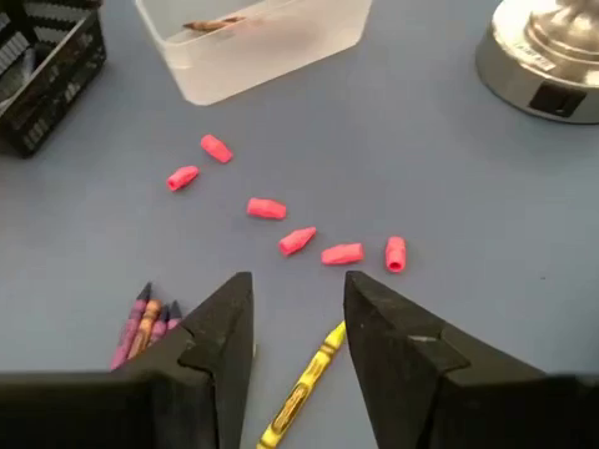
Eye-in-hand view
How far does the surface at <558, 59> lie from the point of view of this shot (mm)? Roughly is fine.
About 302 mm
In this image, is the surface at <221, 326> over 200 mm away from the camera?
Nope
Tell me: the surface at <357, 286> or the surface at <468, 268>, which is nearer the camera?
The surface at <357, 286>
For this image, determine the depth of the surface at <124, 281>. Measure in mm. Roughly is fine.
About 258 mm
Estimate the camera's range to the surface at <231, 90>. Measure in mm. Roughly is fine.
About 336 mm
